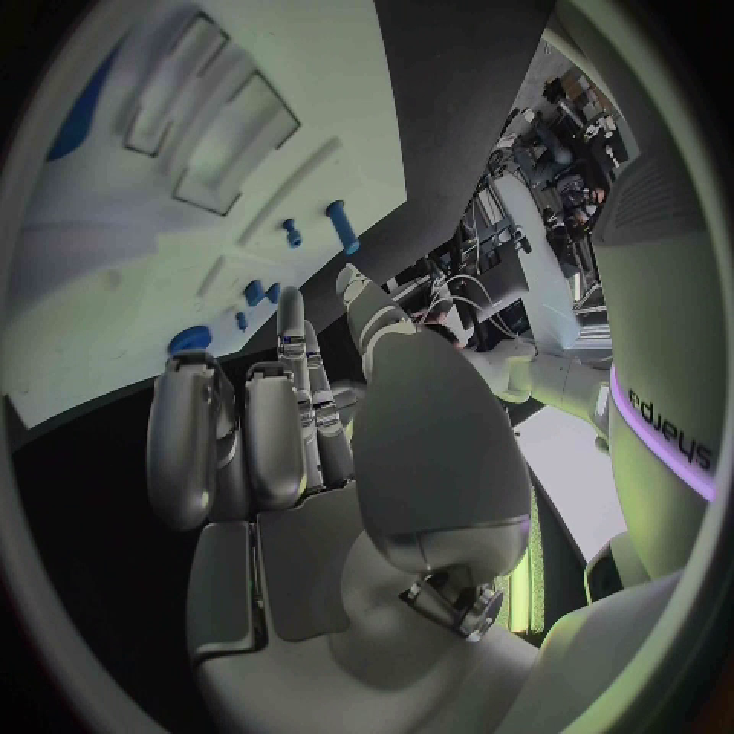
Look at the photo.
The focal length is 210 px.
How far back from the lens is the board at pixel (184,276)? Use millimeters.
135 millimeters.
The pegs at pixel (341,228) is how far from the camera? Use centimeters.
18.1 centimeters.
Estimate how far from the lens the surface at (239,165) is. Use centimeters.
8.3 centimeters.
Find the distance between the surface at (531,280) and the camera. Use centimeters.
218.7 centimeters.
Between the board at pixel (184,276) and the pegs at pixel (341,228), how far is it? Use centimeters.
15.1 centimeters.
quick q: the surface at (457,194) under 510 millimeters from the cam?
Yes.
